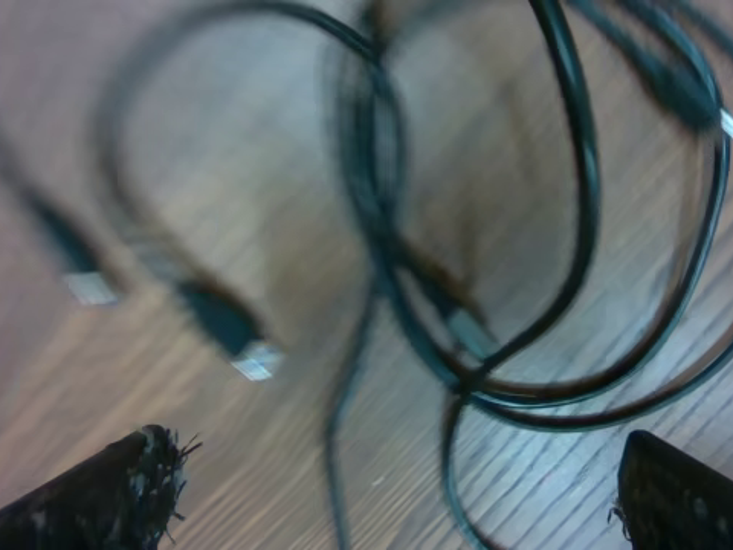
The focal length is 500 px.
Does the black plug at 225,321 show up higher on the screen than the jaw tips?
Yes.
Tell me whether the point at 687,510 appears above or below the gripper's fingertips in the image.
Below.
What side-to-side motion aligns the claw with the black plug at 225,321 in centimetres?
Left 7.3 cm.
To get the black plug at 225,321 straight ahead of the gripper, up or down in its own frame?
Down.
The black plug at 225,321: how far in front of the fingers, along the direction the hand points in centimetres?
Approximately 9.9 cm.
